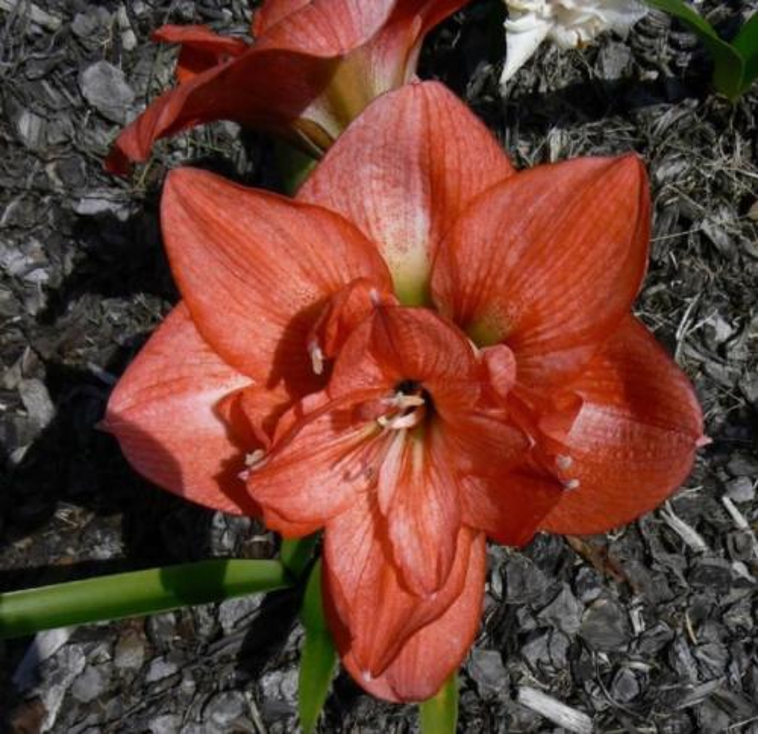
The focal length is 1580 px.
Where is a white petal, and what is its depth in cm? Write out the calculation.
Location: (522, 49)
Opposite edges: (501, 88), (543, 21)
Apparent size = sqrt((543 - 501)^2 + (88 - 21)^2) = 79 px
Real size ≈ 2.8 cm
Depth = focal length * real size / apparent size = 1580 * 2.8 / 79 = 56.0 cm
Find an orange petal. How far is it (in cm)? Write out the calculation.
Location: (548, 263)
Opposite edges: (478, 341), (638, 159)
Apparent size = sqrt((638 - 478)^2 + (341 - 159)^2) = 242 px
Real size ≈ 7.0 cm
Depth = focal length * real size / apparent size = 1580 * 7.0 / 242 = 45.7 cm
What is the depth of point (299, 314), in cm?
47.2
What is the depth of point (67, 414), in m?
0.658
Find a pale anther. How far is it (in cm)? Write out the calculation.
Location: (402, 420)
Opposite edges: (379, 423), (423, 416)
Apparent size = sqrt((423 - 379)^2 + (423 - 416)^2) = 45 px
Real size ≈ 1.3 cm
Depth = focal length * real size / apparent size = 1580 * 1.3 / 45 = 45.6 cm
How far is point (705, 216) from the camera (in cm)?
64.1
